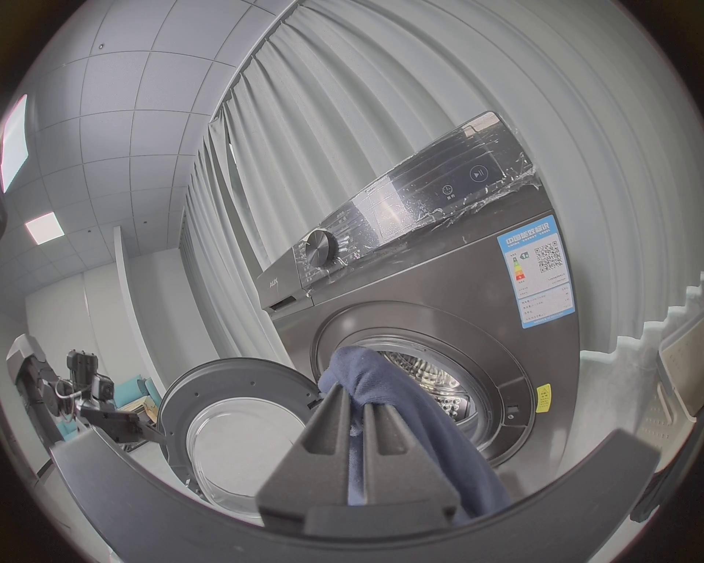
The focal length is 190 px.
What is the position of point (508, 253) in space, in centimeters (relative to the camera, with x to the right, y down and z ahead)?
(16.3, -2.9, 16.5)

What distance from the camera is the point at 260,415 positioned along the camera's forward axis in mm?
337

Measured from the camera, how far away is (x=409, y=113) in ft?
1.953

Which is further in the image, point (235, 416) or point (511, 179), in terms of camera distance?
point (235, 416)

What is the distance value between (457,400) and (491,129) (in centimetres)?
69.2

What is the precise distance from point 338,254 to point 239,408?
0.387 metres

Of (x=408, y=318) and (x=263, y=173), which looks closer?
(x=408, y=318)

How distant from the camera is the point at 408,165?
20.2cm

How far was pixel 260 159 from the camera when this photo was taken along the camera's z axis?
109.4 centimetres

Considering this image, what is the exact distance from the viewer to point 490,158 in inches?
5.70

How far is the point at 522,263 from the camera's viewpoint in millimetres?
159

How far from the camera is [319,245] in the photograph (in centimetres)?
29.2

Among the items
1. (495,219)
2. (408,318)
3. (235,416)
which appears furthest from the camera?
(235,416)

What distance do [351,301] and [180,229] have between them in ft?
13.816

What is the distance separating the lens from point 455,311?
0.712 feet

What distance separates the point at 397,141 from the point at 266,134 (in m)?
0.910

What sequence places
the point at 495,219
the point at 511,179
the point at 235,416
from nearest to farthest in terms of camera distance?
the point at 511,179, the point at 495,219, the point at 235,416

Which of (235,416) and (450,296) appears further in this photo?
(235,416)

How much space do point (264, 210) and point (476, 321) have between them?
4.408ft

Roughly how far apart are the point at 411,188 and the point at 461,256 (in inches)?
3.80

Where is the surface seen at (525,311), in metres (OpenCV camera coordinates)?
(0.192, 0.034, 0.167)

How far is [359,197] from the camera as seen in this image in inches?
9.92

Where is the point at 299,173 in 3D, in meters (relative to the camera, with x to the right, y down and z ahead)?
(-0.302, -0.605, 0.972)
